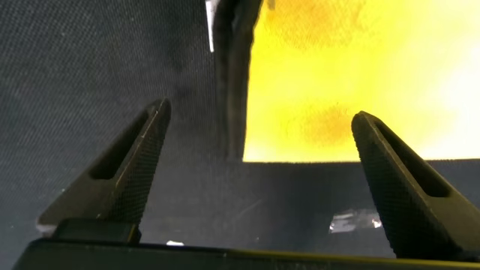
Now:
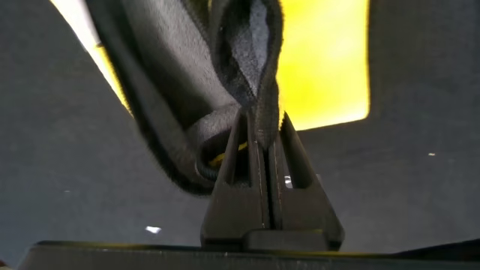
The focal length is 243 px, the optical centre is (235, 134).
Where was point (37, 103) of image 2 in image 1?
[63, 51]
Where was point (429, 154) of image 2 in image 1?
out of view
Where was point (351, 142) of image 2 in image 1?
[455, 181]
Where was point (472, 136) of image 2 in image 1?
out of view
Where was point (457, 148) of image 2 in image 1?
out of view
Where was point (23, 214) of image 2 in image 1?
out of view
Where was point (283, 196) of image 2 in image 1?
on the gripper
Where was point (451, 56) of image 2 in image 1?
out of view
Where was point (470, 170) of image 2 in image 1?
out of view
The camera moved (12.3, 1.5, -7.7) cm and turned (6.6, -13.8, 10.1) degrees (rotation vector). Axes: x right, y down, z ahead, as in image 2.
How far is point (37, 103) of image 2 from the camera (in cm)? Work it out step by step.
Match in image 1: (63, 51)
Lens distortion: small
Corrected for the turn = (63, 51) rotated by (-6.6, 13.8, -10.1) degrees = (135, 111)
Disparity in x = 135 − 37 = 98 px
Pixels from centre = 135 − 235 = -100 px
Depth = (focal length × move right − pixels from centre × move ahead) ÷ disparity = (243 × 12.3 − (-100) × (-7.7)) ÷ 98 = (2988.9 − 770) ÷ 98 = 2218.9 ÷ 98 = 22.6 cm
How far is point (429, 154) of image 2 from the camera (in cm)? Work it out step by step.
Match in image 1: out of view, so can't triangulate
Depth by eye ≈ 22.2 cm
